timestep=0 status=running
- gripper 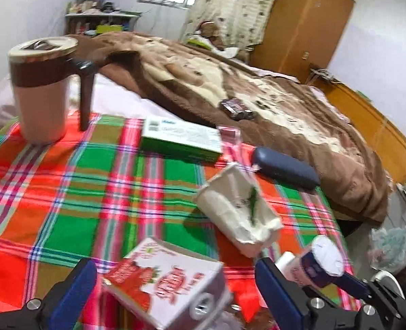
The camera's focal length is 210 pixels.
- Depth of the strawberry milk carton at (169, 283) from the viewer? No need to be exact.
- 0.10 metres
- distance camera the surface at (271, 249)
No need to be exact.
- 0.22 metres
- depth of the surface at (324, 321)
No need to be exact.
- 0.05 metres
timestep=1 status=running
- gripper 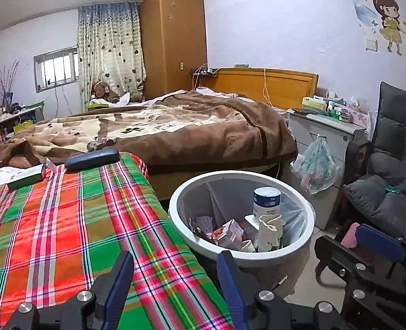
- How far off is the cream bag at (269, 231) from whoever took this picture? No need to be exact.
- 0.29 metres
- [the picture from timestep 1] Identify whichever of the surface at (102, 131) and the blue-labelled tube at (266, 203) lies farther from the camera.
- the surface at (102, 131)
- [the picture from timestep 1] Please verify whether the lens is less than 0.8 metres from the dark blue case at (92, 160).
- yes
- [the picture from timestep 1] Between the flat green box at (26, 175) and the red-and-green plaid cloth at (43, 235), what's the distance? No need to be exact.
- 0.26 metres
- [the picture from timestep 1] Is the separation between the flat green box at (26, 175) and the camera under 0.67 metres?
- yes
